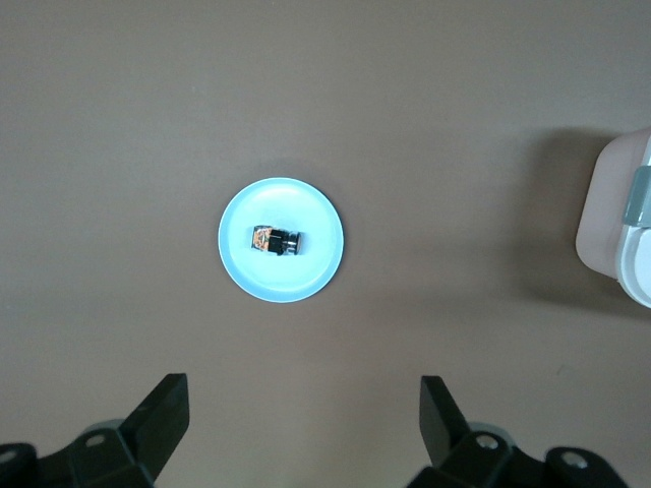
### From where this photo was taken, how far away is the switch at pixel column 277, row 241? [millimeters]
567 mm.

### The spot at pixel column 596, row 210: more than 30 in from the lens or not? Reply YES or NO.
NO.

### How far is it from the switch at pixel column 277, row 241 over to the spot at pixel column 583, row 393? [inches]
20.9 in.

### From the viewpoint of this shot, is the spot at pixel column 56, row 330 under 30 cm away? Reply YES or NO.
NO.

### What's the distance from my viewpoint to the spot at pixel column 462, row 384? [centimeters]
61.9 cm.

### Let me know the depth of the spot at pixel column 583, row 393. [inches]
24.0 in.

